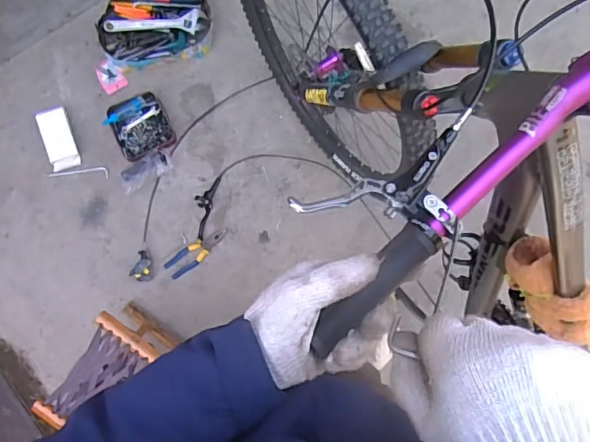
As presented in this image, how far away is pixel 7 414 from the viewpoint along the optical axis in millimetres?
1277

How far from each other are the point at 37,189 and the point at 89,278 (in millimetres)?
285

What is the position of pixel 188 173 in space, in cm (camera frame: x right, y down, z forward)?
(-29.9, -13.2, 136.2)

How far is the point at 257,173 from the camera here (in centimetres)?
139.5

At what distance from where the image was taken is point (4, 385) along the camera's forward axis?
4.212 ft

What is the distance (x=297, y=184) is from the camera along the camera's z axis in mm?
1408

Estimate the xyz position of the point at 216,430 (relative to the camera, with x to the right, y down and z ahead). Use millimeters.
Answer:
(-57, 151, 356)

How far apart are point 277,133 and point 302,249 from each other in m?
0.336

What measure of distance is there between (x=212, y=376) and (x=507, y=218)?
532 mm

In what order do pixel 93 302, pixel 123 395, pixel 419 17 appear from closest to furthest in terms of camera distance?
pixel 123 395 < pixel 93 302 < pixel 419 17

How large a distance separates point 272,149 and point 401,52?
0.662 metres

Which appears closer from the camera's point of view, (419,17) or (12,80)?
(12,80)

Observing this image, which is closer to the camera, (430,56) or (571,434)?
(571,434)

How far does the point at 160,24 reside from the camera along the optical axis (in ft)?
4.373

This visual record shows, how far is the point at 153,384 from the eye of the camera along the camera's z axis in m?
0.379

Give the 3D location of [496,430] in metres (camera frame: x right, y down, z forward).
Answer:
(0.110, 0.116, 0.287)

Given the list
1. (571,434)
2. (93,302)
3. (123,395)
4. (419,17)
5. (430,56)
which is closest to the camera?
(571,434)

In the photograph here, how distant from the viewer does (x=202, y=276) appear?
4.400 ft

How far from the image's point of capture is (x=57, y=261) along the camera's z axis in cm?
130.5

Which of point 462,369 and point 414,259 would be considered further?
point 414,259

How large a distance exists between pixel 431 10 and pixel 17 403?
5.319 ft

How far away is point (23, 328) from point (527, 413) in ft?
4.314

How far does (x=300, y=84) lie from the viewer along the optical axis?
108.5cm
